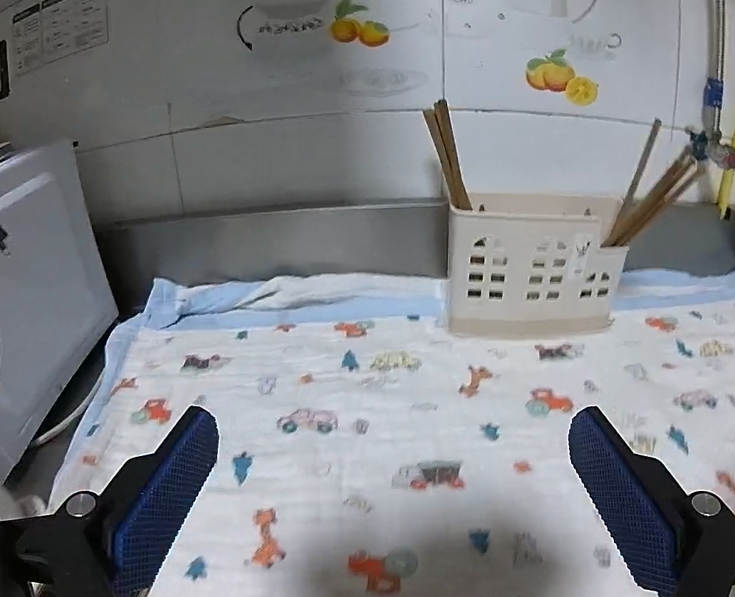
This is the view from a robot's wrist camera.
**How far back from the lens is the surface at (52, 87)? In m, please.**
0.425 metres.

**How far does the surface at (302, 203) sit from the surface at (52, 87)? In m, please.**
0.397 metres.

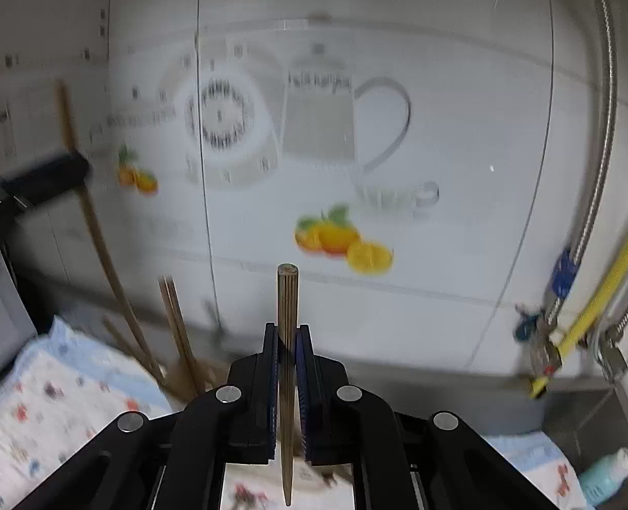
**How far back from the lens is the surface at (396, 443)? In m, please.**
0.060 metres.

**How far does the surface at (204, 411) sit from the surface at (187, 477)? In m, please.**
0.022 metres.

